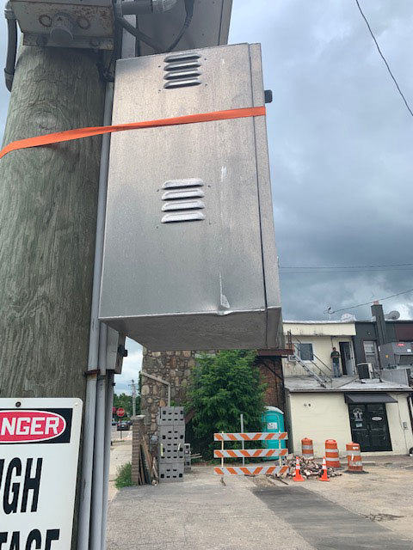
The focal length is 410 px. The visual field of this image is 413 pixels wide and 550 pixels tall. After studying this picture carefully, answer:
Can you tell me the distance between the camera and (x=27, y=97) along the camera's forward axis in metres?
1.37

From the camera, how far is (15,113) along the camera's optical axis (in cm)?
137

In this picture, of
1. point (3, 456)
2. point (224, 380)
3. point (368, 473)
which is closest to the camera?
point (3, 456)

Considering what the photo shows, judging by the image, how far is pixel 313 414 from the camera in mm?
16406

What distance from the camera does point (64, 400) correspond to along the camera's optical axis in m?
1.08

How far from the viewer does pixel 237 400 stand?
13.7 metres

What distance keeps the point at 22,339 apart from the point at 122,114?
875mm

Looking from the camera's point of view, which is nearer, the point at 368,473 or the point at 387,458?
the point at 368,473

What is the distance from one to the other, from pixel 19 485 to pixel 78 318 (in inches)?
17.3

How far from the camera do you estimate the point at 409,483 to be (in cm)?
991

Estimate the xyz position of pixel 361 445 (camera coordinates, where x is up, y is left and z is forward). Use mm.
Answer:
(-6821, -6203, 16391)

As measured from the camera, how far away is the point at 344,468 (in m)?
12.7

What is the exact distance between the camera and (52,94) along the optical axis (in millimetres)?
1381

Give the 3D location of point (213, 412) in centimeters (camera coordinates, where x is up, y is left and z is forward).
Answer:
(-458, -24, 1370)

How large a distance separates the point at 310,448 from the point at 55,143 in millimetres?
14850

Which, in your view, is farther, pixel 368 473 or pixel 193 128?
pixel 368 473

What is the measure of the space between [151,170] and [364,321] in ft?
85.4

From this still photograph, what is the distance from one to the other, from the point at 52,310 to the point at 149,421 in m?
14.8

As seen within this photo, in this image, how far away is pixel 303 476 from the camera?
35.4 feet

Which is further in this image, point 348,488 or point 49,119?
point 348,488

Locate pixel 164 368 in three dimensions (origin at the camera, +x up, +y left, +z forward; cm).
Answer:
(-350, 156, 1538)

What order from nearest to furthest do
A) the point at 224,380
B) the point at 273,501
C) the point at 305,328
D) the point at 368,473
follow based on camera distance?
the point at 273,501
the point at 368,473
the point at 224,380
the point at 305,328

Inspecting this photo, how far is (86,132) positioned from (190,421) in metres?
14.5
